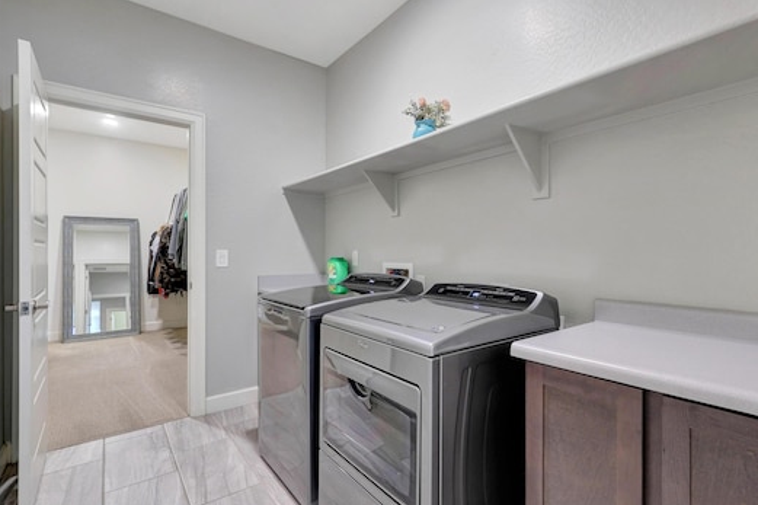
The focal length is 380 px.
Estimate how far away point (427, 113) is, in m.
1.95
